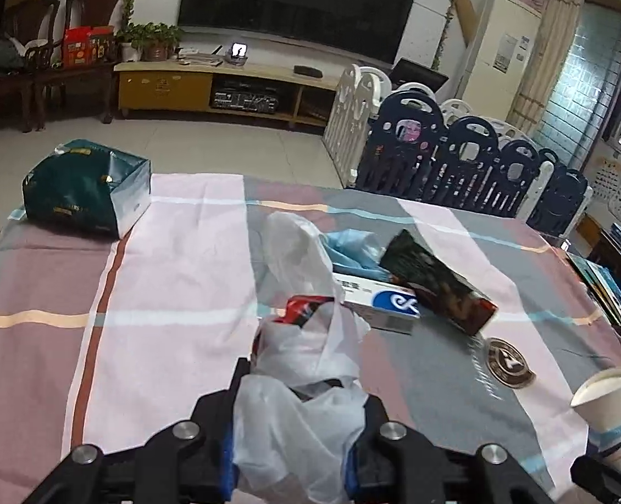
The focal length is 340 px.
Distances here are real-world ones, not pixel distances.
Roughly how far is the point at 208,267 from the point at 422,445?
0.307 metres

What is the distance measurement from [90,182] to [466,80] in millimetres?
2809

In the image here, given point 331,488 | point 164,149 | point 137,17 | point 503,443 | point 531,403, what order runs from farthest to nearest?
point 137,17, point 164,149, point 531,403, point 503,443, point 331,488

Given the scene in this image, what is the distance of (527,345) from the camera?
37.8cm

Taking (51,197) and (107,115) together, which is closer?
(51,197)

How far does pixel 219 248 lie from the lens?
0.370 metres

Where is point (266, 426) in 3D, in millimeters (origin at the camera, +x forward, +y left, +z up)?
(76, 11, -43)

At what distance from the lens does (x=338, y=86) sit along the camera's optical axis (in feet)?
6.591

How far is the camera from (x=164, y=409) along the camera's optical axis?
211mm

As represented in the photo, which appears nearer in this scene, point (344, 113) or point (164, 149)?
point (164, 149)

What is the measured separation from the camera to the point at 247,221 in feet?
1.394

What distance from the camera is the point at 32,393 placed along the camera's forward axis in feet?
0.582

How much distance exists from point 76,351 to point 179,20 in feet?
8.293

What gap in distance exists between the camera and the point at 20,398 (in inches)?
6.68

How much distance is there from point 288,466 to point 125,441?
0.184 m

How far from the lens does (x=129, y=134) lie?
1.728m

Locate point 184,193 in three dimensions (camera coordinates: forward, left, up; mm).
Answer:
(444, 173, 84)

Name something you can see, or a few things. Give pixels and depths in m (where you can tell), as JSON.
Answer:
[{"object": "cup", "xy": [617, 414]}, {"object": "crumpled white plastic bag", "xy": [298, 427], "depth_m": 0.075}]
